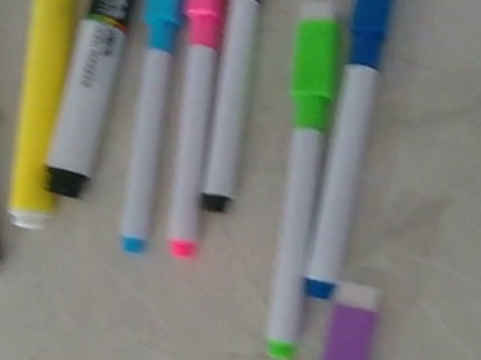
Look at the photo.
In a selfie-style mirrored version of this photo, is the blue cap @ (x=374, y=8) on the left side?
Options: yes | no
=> yes
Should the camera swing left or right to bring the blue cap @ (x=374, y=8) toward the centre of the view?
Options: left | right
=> right
